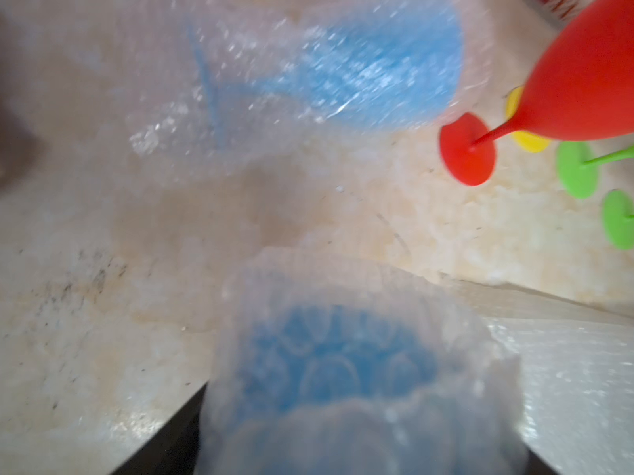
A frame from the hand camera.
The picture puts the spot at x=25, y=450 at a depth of 17 cm.
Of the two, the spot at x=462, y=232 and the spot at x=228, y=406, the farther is the spot at x=462, y=232.
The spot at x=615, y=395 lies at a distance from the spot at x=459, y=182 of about 30 cm.
